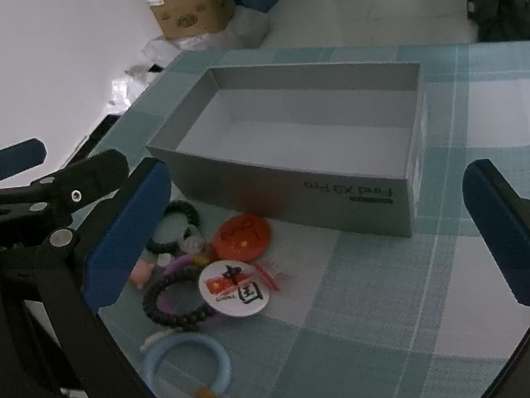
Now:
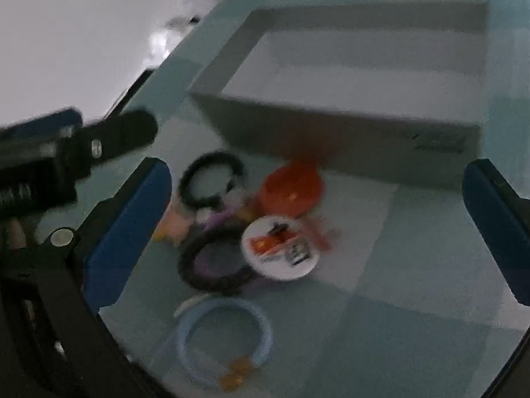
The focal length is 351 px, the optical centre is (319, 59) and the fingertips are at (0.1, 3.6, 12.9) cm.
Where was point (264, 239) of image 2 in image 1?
[219, 281]
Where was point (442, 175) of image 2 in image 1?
[379, 223]
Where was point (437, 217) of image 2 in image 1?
[376, 260]
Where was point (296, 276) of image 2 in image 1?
[249, 313]
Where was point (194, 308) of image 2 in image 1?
[159, 343]
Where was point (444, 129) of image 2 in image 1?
[377, 182]
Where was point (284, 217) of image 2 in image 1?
[237, 261]
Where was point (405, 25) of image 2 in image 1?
[346, 86]
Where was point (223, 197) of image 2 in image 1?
[181, 243]
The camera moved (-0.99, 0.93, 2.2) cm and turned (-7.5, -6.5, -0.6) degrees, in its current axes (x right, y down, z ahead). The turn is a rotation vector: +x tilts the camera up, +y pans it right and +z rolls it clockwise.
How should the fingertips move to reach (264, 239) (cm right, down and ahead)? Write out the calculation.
Same point in image 1: (219, 281)
Lens distortion: too large to triangulate
Depth by eye ≈ 16.9 cm
Right of the camera ≈ -2.9 cm
Down from the camera ≈ 9.7 cm
Offset = (right, down, depth) - fingertips = (-2.9, 9.7, 16.9) - (0.1, 3.6, 12.9) = (-3.0, 6.1, 4.0) cm
Would the fingertips close on that exact spot? no
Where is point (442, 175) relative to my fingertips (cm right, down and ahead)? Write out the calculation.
Same point in image 1: (379, 223)
Lens distortion: too large to triangulate
Depth by eye ≈ 16.9 cm
Right of the camera ≈ 6.5 cm
Down from the camera ≈ 6.1 cm
Offset = (right, down, depth) - fingertips = (6.5, 6.1, 16.9) - (0.1, 3.6, 12.9) = (6.4, 2.5, 4.0) cm
Would the fingertips close on that exact spot? no
